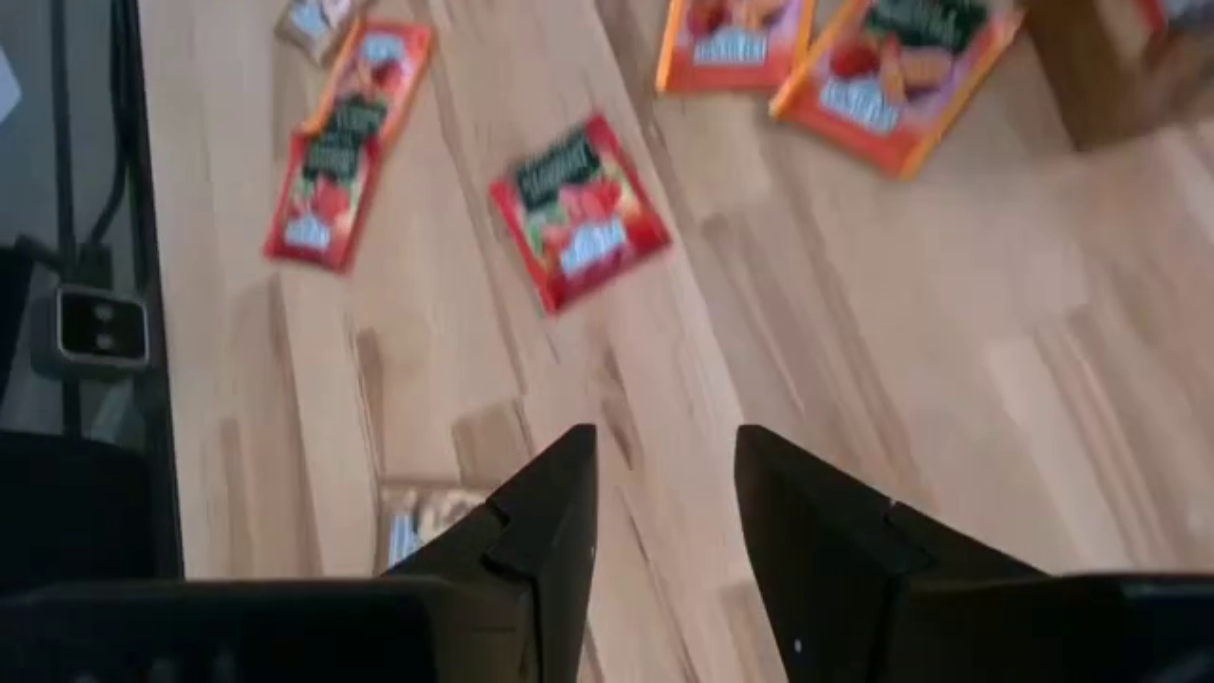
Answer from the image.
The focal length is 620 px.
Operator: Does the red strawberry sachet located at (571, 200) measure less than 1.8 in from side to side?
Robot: no
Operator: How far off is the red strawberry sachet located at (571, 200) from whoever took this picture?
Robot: around 28.4 cm
